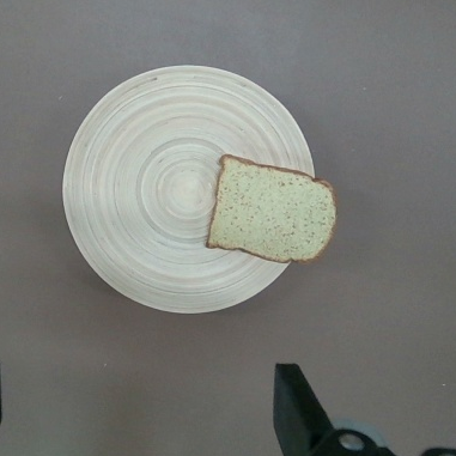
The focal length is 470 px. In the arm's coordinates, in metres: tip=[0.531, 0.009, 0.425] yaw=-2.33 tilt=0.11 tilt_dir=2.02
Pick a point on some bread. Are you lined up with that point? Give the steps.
Bread: at (273, 212)
Going straight down, the gripper lands at: (173, 181)
Error right in the image ≈ 0.116 m
Error up in the image ≈ -0.032 m
Image right, in the arm's axes = (cos(yaw), sin(yaw)) = (cos(-2.33), sin(-2.33)) = (-0.688, -0.725)
Image up, in the arm's axes = (-sin(yaw), cos(yaw)) = (0.725, -0.688)
Move = error right * image right + error up * image up = 0.116 * (-0.688, -0.725) + (-0.032) * (0.725, -0.688) = (-0.103, -0.062) m
New position = tip + move = (0.531, 0.009) + (-0.103, -0.062) = (0.428, -0.053) m
Length of the move = sqrt((-0.103)^2 + (-0.062)^2) = 0.120 m
Lined up (within 0.02 m)? 0.120 >= 0.02, so no
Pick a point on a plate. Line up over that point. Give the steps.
Plate: at (147, 146)
Going straight down, the gripper lands at: (173, 181)
Error right in the image ≈ -0.031 m
Error up in the image ≈ 0.045 m
Image right, in the arm's axes = (cos(yaw), sin(yaw)) = (cos(-2.33), sin(-2.33)) = (-0.688, -0.725)
Image up, in the arm's axes = (-sin(yaw), cos(yaw)) = (0.725, -0.688)
Move = error right * image right + error up * image up = -0.031 * (-0.688, -0.725) + 0.045 * (0.725, -0.688) = (0.054, -0.008) m
New position = tip + move = (0.531, 0.009) + (0.054, -0.008) = (0.585, 0.001) m
Length of the move = sqrt(0.054^2 + (-0.008)^2) = 0.055 m
Lined up to begin with (within 0.02 m)? 0.055 >= 0.02, so no
